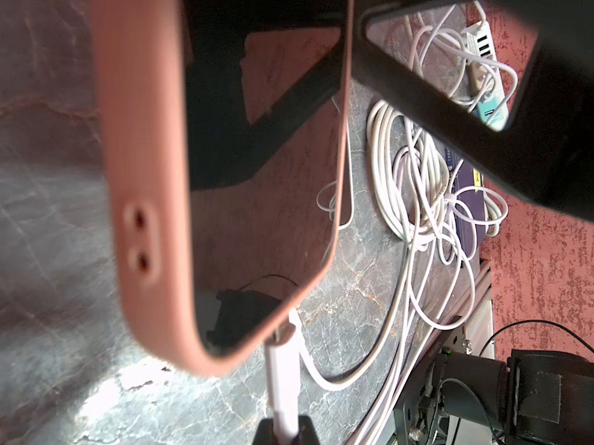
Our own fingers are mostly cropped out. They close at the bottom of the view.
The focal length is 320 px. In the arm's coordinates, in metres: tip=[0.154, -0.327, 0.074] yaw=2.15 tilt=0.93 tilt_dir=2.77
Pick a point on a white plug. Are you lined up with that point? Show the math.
White plug: at (282, 387)
Going straight down, the gripper lands at: (175, 376)
Offset right in the image ≈ -0.012 m (measured parallel to the ground, though from here the point appears right of the landing spot)
Offset up in the image ≈ 0.018 m (measured parallel to the ground, though from here the point appears below the landing spot)
Image right, in the arm's axes = (cos(yaw), sin(yaw)) = (cos(2.15), sin(2.15)) = (-0.547, 0.837)
Image up, in the arm's axes = (-sin(yaw), cos(yaw)) = (-0.837, -0.547)
Move = offset right × image right + offset up × image up = -0.012 × (-0.547, 0.837) + 0.018 × (-0.837, -0.547) = (-0.009, -0.020) m
Goal = tip + move = (0.154, -0.327) + (-0.009, -0.020) = (0.145, -0.347) m
Length of the move = √((-0.009)² + (-0.020)²) = 0.022 m
Lined up (within 0.02 m)? 0.022 ≥ 0.02, so no
